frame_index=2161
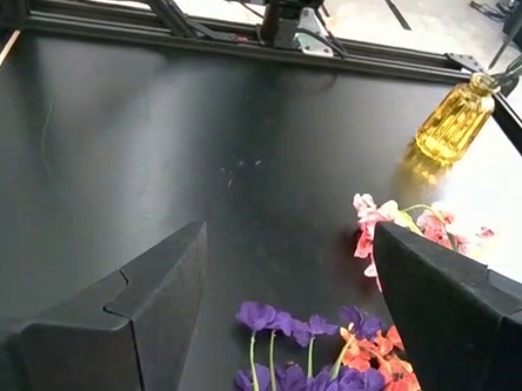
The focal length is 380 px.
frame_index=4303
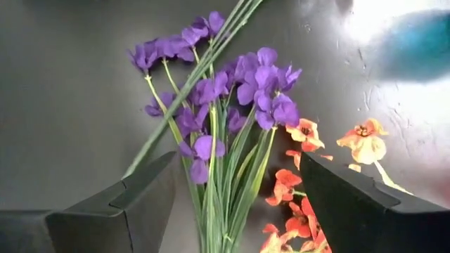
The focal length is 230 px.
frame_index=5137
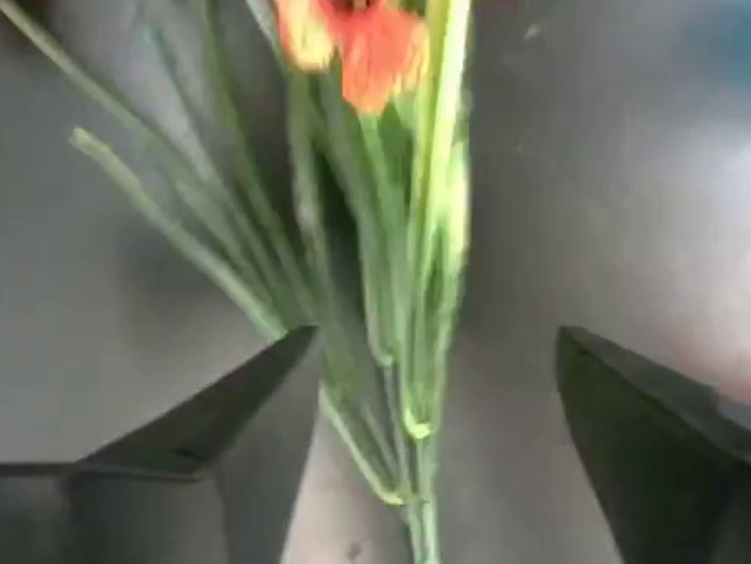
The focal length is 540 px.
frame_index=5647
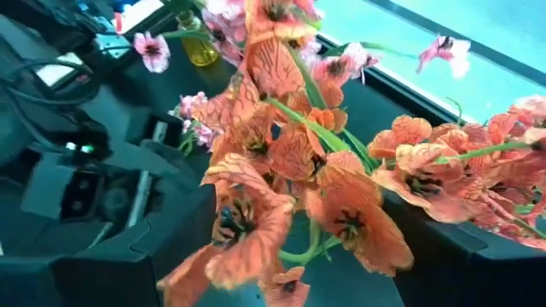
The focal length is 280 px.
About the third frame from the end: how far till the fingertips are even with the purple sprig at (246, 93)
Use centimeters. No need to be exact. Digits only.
8
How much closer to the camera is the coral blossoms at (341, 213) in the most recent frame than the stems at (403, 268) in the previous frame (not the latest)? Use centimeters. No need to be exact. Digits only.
4
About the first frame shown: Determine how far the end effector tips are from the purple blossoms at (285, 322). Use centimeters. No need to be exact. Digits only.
20
